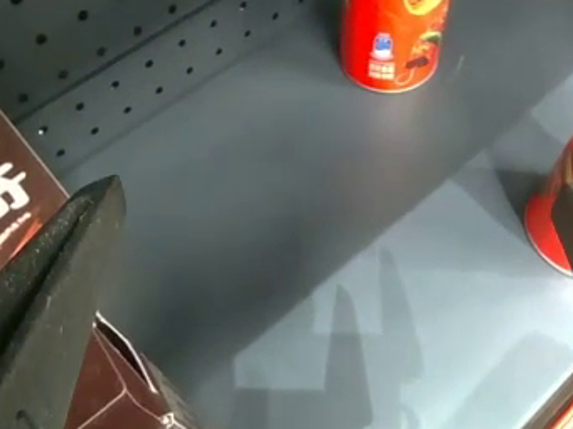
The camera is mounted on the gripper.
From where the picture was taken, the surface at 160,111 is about 38.0 cm away.
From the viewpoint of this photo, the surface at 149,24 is 32.9 cm away.
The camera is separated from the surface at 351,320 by 29.9 cm.
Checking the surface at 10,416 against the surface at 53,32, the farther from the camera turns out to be the surface at 53,32.
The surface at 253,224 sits 33.2 cm from the camera.
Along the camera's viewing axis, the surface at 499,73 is 38.0 cm out.
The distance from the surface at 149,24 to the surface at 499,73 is 23.1 cm.
